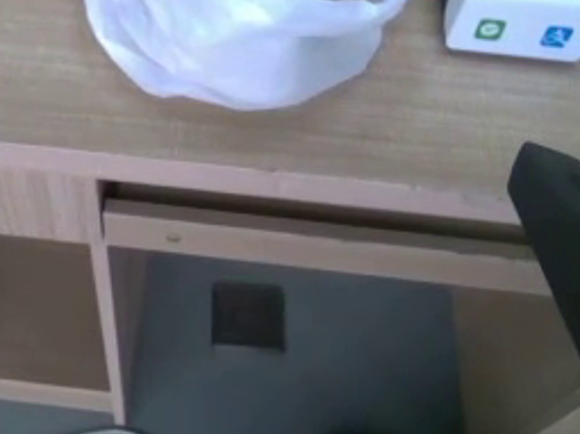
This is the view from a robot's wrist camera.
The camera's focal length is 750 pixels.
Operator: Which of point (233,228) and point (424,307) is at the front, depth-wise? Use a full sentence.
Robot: Of point (424,307) and point (233,228), the one nearer the lens is point (233,228).
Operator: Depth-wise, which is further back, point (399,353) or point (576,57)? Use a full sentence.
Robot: Comparing point (399,353) with point (576,57), the object at greater depth is point (399,353).
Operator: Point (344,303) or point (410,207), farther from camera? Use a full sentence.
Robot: Seen from the camera, of point (344,303) and point (410,207) the further one is point (344,303).
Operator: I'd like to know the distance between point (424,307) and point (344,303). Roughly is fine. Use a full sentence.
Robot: The estimated distance from point (344,303) to point (424,307) is 12cm.
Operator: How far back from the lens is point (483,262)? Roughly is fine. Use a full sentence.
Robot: From the viewpoint of this photo, point (483,262) is 58cm away.
